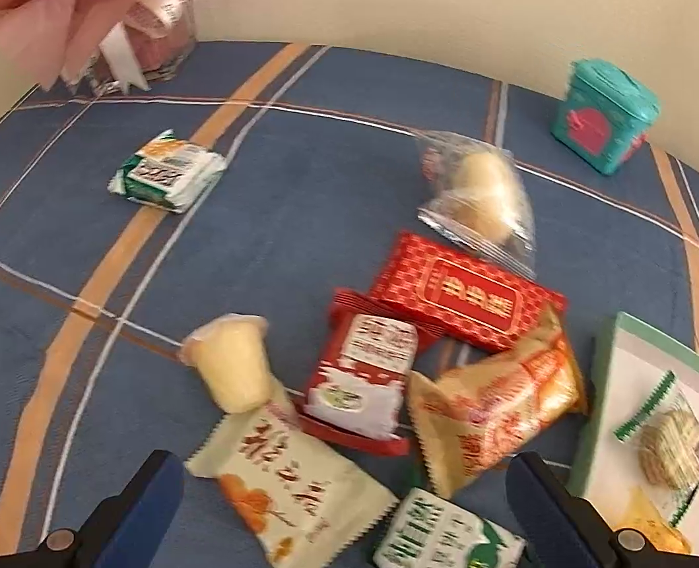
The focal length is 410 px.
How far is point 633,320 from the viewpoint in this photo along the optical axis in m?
0.201

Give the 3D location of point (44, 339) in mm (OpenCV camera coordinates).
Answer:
(-203, 29, 213)

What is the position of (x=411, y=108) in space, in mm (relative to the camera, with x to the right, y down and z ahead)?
(55, -159, 338)

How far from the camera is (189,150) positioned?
10.68 inches

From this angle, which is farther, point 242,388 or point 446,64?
point 446,64

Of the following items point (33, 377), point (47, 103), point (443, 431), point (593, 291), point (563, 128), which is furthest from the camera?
point (47, 103)

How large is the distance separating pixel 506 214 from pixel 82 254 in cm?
28.6

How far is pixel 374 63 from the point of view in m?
0.390

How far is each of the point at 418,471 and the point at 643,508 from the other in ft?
0.424

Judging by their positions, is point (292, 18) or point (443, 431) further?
point (292, 18)

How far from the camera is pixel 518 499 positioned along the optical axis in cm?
9.1

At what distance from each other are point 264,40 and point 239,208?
32.6 cm

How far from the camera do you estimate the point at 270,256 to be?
249 mm

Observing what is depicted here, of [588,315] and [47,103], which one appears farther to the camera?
[47,103]

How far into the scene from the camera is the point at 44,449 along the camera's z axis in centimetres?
17.6

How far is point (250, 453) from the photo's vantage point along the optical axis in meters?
0.169

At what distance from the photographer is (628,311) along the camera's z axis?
0.236 meters

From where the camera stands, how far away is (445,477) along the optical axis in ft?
0.567

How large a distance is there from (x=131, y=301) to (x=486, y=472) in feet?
0.758

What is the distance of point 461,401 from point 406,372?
0.098 ft

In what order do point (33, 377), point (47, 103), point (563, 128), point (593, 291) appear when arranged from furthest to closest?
point (47, 103) → point (563, 128) → point (593, 291) → point (33, 377)

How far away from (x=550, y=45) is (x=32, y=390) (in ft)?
1.879

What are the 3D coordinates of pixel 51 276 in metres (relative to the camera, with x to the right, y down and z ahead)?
(-0.217, -0.014, 0.240)
